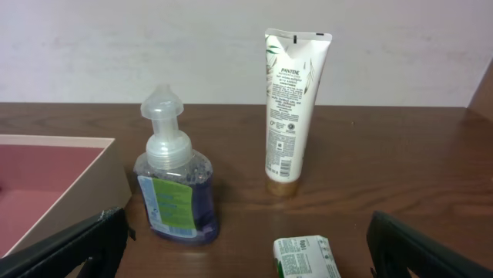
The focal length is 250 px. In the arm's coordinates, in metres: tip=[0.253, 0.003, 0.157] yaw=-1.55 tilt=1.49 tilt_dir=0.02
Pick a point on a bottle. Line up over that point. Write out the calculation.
Bottle: at (172, 169)
Where the gripper would land: below the picture
Gap right in the picture ~ -0.068 m
Gap up in the picture ~ 0.117 m
Picture right, in the arm's axes = (cos(yaw), sin(yaw)) = (cos(-1.55), sin(-1.55)) = (0.021, -1.000)
Picture up, in the arm's axes = (-sin(yaw), cos(yaw)) = (1.000, 0.021)
Move = gap right * picture right + gap up * picture up = -0.068 * (0.021, -1.000) + 0.117 * (1.000, 0.021) = (0.116, 0.070) m
Goal = tip + move = (0.253, 0.003) + (0.116, 0.070) = (0.369, 0.073) m
Distance to move = sqrt(0.116**2 + 0.070**2) = 0.135 m
Lined up before the move (within 0.02 m)? 0.135 >= 0.02, so no
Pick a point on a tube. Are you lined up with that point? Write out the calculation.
Tube: at (295, 49)
Where the gripper would land: below the picture
Gap right in the picture ~ 0.053 m
Gap up in the picture ~ 0.207 m
Picture right, in the arm's axes = (cos(yaw), sin(yaw)) = (cos(-1.55), sin(-1.55)) = (0.021, -1.000)
Picture up, in the arm's axes = (-sin(yaw), cos(yaw)) = (1.000, 0.021)
Move = gap right * picture right + gap up * picture up = 0.053 * (0.021, -1.000) + 0.207 * (1.000, 0.021) = (0.208, -0.049) m
Goal = tip + move = (0.253, 0.003) + (0.208, -0.049) = (0.461, -0.046) m
Distance to move = sqrt(0.208**2 + (-0.049)**2) = 0.214 m
Lined up (within 0.02 m)? 0.214 >= 0.02, so no
